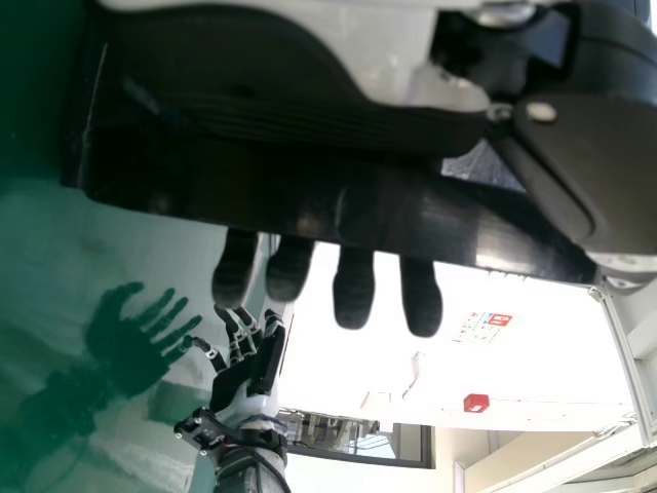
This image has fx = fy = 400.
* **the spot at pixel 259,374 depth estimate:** 33 cm
